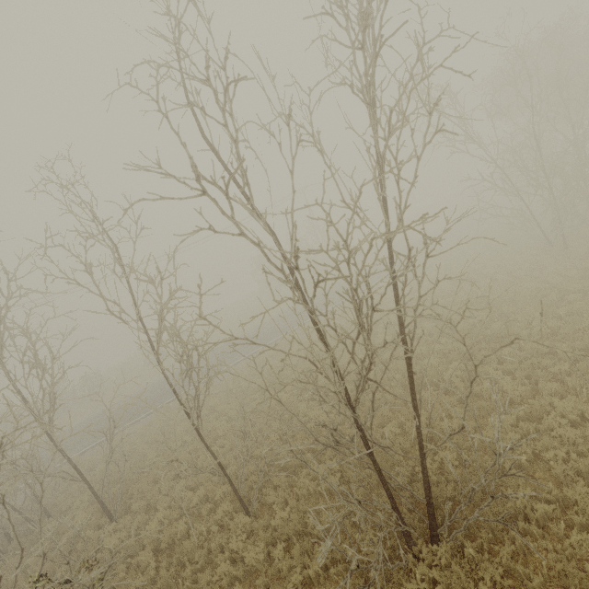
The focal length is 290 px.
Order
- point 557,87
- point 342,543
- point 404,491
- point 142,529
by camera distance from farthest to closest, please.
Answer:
point 557,87 → point 142,529 → point 404,491 → point 342,543

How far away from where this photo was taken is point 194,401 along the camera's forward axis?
7766 millimetres

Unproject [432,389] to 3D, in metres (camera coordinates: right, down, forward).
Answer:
(4.90, 3.39, 10.48)

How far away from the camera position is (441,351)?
12539mm

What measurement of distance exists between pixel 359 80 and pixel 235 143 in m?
2.72

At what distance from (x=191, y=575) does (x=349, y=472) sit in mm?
4906

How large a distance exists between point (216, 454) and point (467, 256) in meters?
21.7

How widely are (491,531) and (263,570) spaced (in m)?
5.24

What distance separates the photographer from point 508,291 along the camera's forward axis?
14.9 m

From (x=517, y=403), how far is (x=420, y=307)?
878 cm

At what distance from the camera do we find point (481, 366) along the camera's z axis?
427 inches

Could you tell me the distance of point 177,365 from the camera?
29.0 metres

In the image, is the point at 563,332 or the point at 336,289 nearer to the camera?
the point at 563,332

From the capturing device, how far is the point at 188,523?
923cm

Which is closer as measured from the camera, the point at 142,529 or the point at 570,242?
the point at 142,529

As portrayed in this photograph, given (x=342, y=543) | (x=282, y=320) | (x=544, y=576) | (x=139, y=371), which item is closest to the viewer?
(x=544, y=576)

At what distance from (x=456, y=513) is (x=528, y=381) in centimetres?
561

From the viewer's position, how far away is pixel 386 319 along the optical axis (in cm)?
1852

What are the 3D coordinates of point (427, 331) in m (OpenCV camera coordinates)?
(6.70, 1.88, 14.83)

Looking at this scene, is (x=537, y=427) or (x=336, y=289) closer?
(x=537, y=427)

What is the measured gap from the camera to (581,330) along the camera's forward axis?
9859mm

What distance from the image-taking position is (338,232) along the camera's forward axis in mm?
4680

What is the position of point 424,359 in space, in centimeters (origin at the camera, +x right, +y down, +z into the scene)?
(553, 276, 1251)
